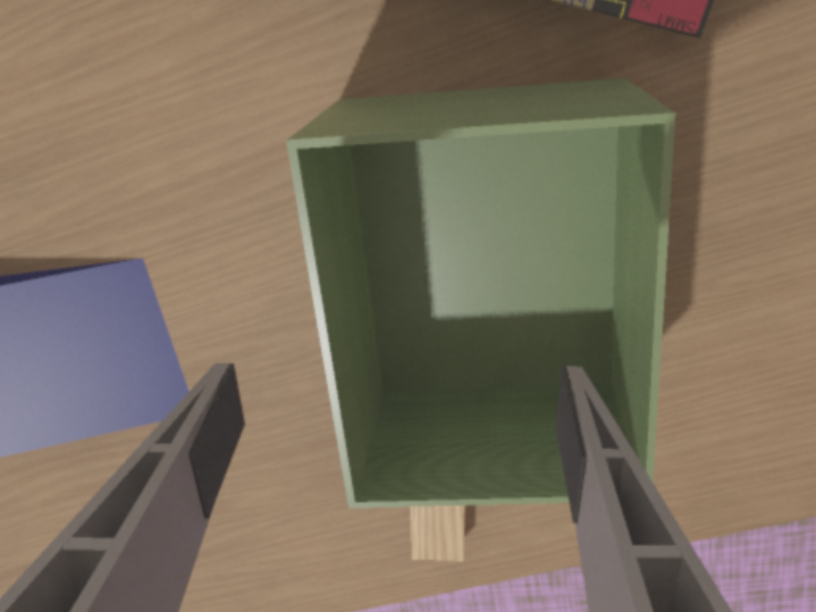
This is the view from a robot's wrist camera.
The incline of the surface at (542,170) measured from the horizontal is 0°.
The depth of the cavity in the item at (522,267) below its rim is 0.06 m.
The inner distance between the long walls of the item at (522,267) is 0.08 m.
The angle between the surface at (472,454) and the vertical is 0°.
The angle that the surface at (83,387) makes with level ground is 15°.
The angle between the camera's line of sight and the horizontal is 66°.
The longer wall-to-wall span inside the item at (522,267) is 0.10 m.
